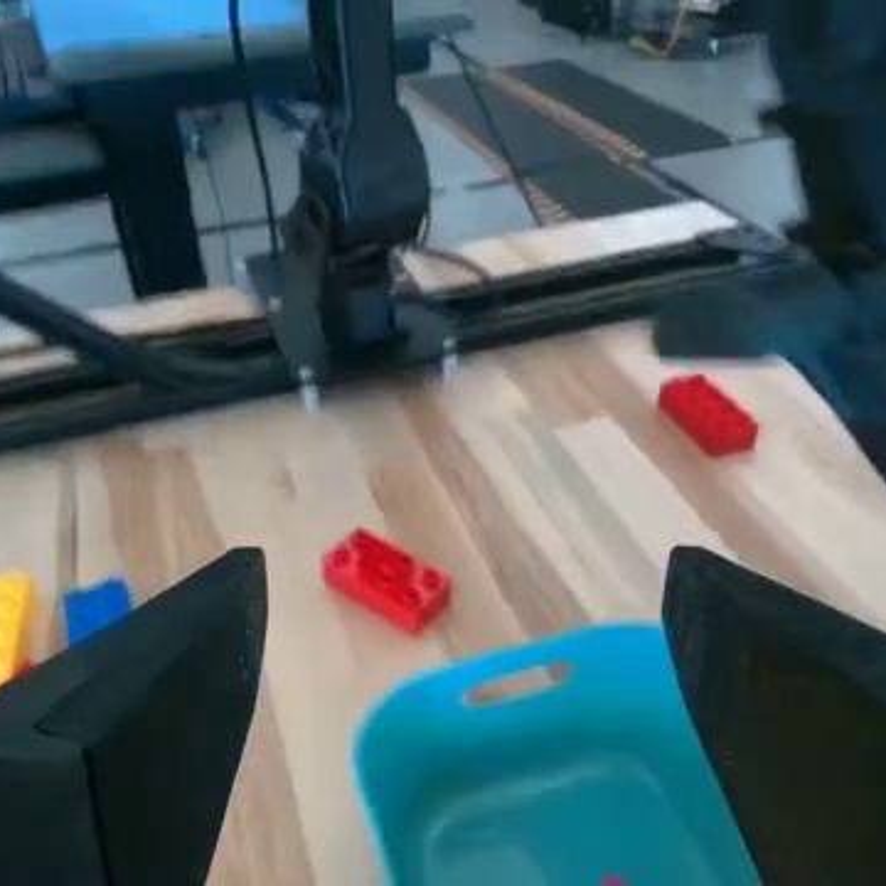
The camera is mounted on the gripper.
The red block at 375,574 has a width of 3 cm.
The red block at 375,574 lies at a distance from the blue block at 97,604 of about 14 cm.
Taking its longest dimension, the red block at 375,574 measures about 7 cm.
